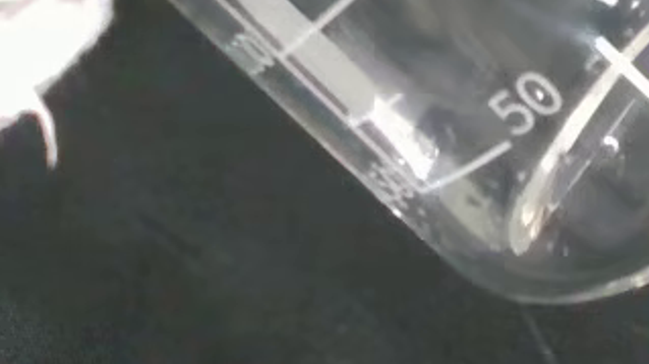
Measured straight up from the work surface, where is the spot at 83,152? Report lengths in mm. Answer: 0mm
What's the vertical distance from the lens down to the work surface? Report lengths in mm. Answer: 243mm
